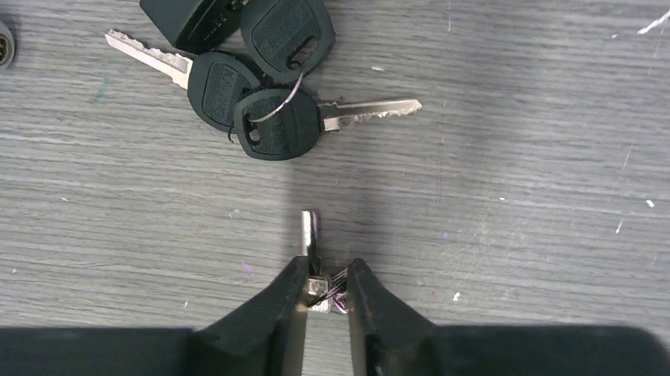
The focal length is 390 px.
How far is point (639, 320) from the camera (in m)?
0.15
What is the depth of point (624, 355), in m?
0.03
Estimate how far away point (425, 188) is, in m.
0.14
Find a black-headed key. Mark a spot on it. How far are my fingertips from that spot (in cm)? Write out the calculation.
Where the fingertips would meet: pixel (325, 266), depth ≈ 14.9 cm
Black-headed key: pixel (287, 26), depth ≈ 11.3 cm
Forward = object depth − fingertip depth = 11.3 − 14.9 = -3.6 cm
Right of the fingertips ≈ -1.1 cm
Down from the fingertips ≈ -7.5 cm
Distance = √(forward² + right² + down²) = √((-3.6)² + (-1.1)² + (-7.5)²) = 8.4 cm
